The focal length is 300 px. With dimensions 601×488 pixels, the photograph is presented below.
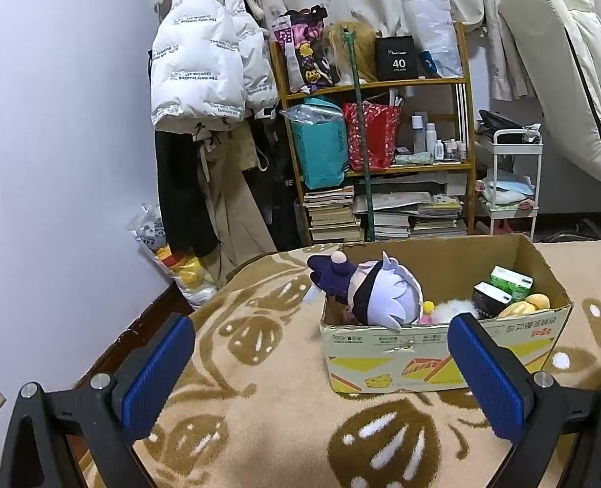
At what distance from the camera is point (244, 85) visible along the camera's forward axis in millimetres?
792

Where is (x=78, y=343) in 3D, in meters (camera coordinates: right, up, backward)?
(-0.788, -0.360, -0.811)

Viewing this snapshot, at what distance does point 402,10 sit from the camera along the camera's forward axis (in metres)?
0.838

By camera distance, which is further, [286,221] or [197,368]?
[286,221]

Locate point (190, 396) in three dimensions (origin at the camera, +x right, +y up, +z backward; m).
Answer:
(-0.142, -0.196, -0.333)

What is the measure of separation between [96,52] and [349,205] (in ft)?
3.908

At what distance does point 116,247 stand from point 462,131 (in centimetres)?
146.0

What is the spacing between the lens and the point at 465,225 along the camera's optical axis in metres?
1.095

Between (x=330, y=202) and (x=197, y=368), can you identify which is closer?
(x=197, y=368)

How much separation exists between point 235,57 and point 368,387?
881 millimetres

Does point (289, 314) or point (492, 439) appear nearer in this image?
point (492, 439)

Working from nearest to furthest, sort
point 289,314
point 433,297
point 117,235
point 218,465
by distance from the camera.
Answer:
point 218,465 → point 433,297 → point 289,314 → point 117,235

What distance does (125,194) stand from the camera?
1.013m

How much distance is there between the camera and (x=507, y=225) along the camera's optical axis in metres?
1.126

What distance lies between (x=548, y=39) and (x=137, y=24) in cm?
157.5

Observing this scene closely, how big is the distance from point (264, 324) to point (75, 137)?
3.107ft

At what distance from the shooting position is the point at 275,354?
384 millimetres

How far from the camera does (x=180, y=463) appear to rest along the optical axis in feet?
0.805

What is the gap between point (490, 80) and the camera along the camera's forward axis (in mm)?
976

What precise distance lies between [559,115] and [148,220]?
1547 mm

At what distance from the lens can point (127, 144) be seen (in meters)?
1.000

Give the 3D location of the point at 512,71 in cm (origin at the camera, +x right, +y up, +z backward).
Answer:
(83.7, 68.4, -83.3)

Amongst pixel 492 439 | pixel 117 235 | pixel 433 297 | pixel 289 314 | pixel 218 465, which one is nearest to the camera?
pixel 492 439
